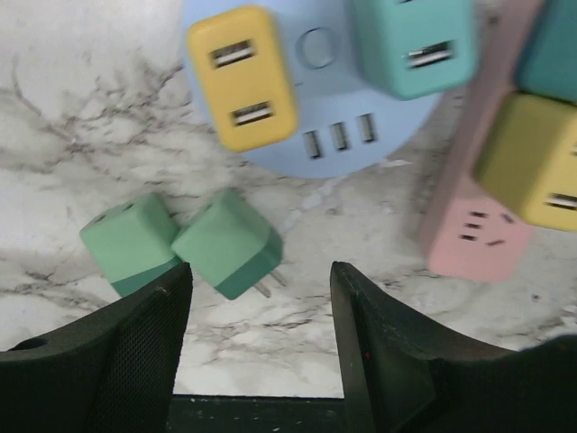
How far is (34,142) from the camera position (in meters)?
0.200

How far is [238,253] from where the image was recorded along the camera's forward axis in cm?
19.7

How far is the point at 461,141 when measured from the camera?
0.604 ft

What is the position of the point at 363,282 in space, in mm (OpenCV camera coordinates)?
(23, 20, 118)

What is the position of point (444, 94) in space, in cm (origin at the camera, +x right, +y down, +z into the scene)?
(7.5, -5.9, 18.9)

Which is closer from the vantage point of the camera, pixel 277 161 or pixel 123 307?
pixel 123 307

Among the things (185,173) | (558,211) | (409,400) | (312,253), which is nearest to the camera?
(409,400)

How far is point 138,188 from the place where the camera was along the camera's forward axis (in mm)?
211

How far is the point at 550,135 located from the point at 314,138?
0.279ft

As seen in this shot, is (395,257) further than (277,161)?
Yes

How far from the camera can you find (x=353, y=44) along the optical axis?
15.3cm

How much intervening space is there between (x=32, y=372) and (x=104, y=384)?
0.024 metres

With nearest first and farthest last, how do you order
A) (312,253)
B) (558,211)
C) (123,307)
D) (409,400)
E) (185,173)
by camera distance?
(409,400), (123,307), (558,211), (185,173), (312,253)

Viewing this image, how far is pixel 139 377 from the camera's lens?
0.088 metres

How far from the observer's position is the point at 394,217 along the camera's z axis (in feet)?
0.712

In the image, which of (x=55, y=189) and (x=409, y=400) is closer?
(x=409, y=400)

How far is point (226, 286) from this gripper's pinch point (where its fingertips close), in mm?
62

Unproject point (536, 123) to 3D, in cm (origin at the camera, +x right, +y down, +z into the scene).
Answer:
(8.5, -3.2, 13.5)

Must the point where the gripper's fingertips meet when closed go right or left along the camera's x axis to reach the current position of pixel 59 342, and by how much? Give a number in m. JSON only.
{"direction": "left", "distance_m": 0.033}

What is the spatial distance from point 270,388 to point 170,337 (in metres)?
0.183

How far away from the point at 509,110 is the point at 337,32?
0.072m

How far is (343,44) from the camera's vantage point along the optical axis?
15.3 cm

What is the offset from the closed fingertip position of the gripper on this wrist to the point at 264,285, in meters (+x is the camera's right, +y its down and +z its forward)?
(-0.004, 0.022, 0.088)

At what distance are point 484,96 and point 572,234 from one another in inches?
4.29

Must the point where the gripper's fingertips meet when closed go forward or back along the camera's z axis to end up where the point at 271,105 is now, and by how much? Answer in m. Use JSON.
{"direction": "back", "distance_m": 0.029}

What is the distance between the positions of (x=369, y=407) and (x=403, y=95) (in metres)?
0.087

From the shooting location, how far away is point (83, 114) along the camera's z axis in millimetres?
194
